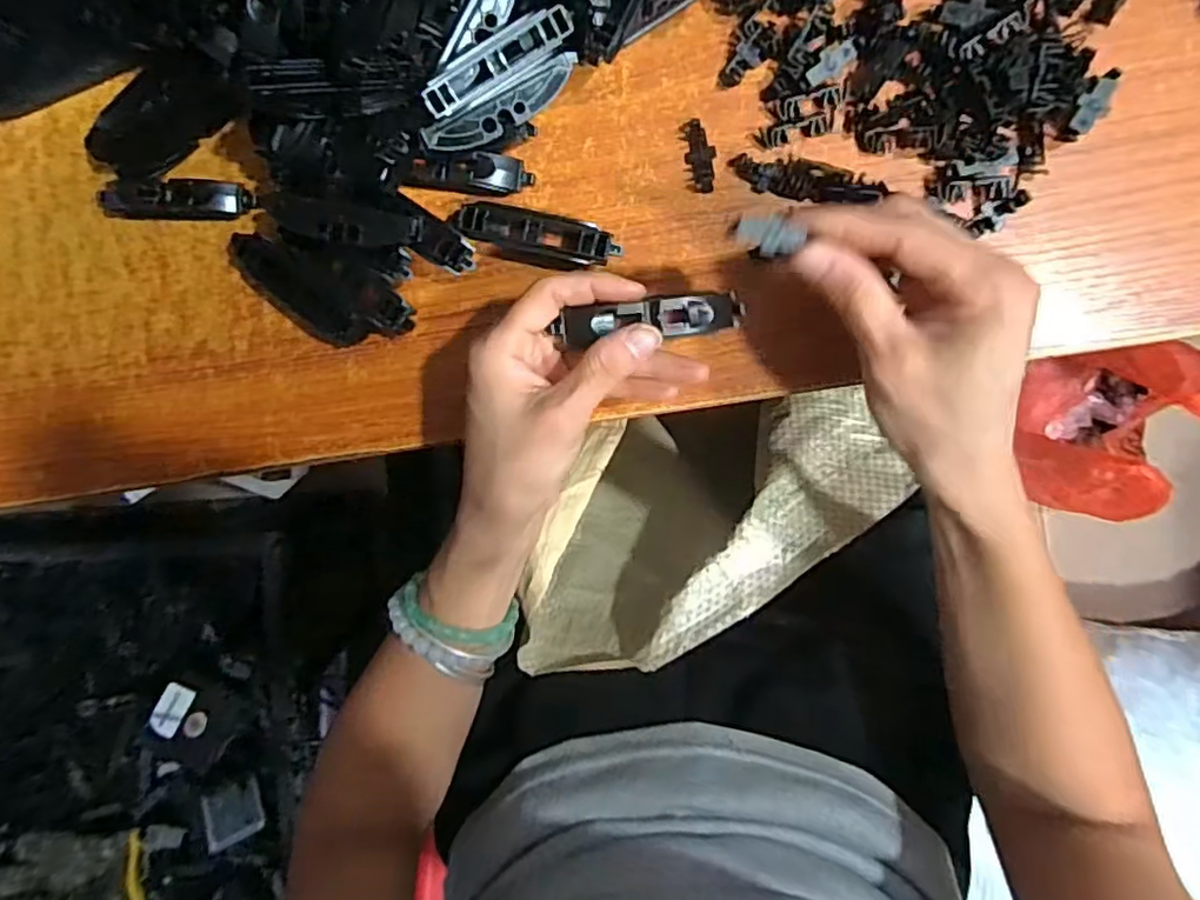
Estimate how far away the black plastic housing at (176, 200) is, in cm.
36.4
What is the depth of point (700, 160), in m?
0.338
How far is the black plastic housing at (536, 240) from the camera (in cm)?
34.1
